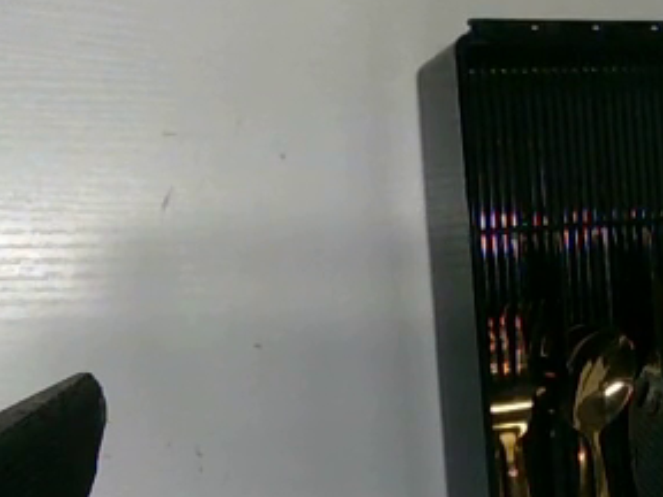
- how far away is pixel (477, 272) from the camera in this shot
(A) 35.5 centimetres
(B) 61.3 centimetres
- A
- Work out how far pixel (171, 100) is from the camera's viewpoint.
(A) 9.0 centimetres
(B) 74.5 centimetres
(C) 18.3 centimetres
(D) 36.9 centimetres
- D
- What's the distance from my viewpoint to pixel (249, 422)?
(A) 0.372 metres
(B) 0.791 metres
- A
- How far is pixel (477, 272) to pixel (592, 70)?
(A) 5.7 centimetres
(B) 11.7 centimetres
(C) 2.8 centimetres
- B
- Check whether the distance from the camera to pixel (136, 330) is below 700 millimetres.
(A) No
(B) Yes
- B
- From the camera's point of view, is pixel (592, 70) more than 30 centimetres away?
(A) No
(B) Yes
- B
